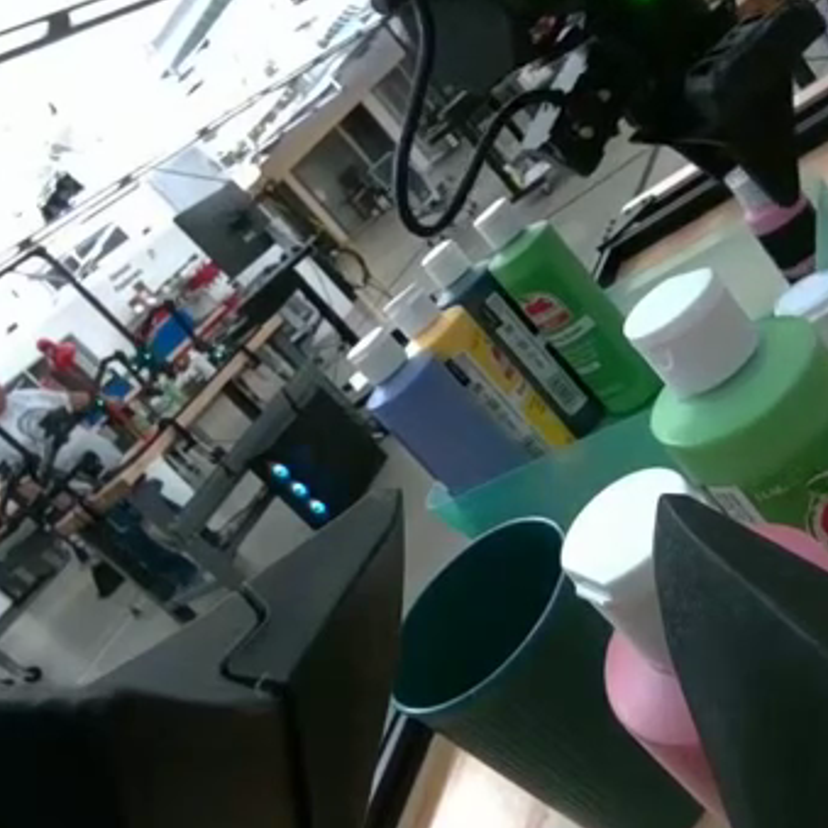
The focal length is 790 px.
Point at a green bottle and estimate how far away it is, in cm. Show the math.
Position in the image: (533, 265)
Edge pixels: (540, 328), (594, 283)
Apparent size = √((594 - 540)² + (328 - 283)²) = 70 px
True size ≈ 4.6 cm
Distance from the camera = focal length × true size / apparent size = 790 × 4.6 / 70 = 51.9 cm
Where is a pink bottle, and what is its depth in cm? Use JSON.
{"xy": [604, 555], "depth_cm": 13.1}
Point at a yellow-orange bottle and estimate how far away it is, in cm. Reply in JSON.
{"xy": [443, 333], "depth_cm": 47.8}
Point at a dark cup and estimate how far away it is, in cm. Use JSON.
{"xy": [528, 714], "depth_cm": 23.6}
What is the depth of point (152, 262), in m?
4.00
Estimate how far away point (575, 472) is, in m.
0.42
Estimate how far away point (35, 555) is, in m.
3.47
